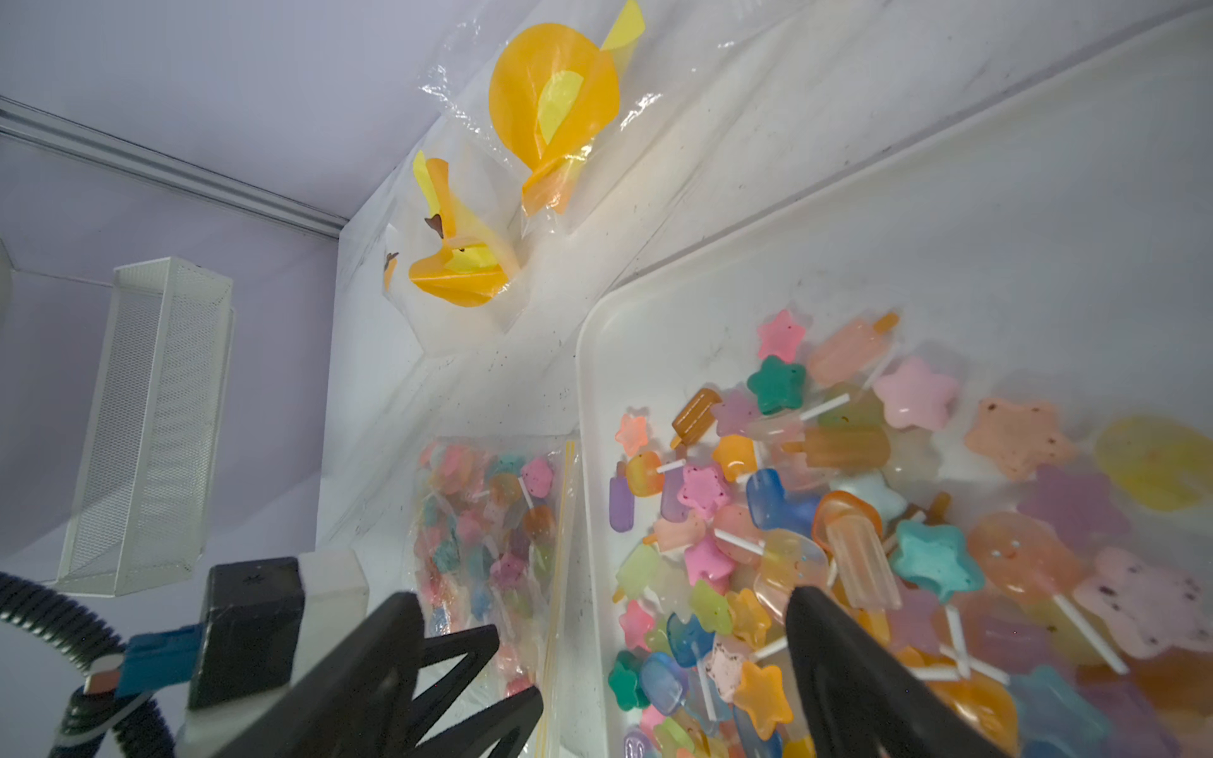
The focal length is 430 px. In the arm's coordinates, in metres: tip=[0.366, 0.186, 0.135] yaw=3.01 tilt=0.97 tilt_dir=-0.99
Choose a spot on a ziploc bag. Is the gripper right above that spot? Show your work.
Ziploc bag: pixel (499, 491)
Where the gripper would land: (768, 556)
Offset right in the image ≈ -0.201 m
Offset up in the image ≈ 0.014 m
Image right, in the arm's axes = (cos(yaw), sin(yaw)) = (cos(3.01), sin(3.01)) = (-0.991, 0.131)
Image up, in the arm's axes = (-sin(yaw), cos(yaw)) = (-0.131, -0.991)
Move = offset right · image right + offset up · image up = -0.201 · (-0.991, 0.131) + 0.014 · (-0.131, -0.991) = (0.197, -0.040) m
Target = tip + move = (0.366, 0.186) + (0.197, -0.040) = (0.563, 0.146) m
Length of the move = √(0.197² + (-0.040)²) = 0.201 m
Lined up (within 0.02 m)? 0.201 ≥ 0.02, so no
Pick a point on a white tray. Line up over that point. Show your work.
White tray: pixel (1030, 232)
Where the gripper would land: (768, 556)
Offset right in the image ≈ 0.086 m
Offset up in the image ≈ 0.100 m
Image right, in the arm's axes = (cos(yaw), sin(yaw)) = (cos(3.01), sin(3.01)) = (-0.991, 0.131)
Image up, in the arm's axes = (-sin(yaw), cos(yaw)) = (-0.131, -0.991)
Move = offset right · image right + offset up · image up = 0.086 · (-0.991, 0.131) + 0.100 · (-0.131, -0.991) = (-0.098, -0.088) m
Target = tip + move = (0.366, 0.186) + (-0.098, -0.088) = (0.268, 0.098) m
Length of the move = √((-0.098)² + (-0.088)²) = 0.132 m
Lined up already (within 0.02 m)? 0.132 ≥ 0.02, so no
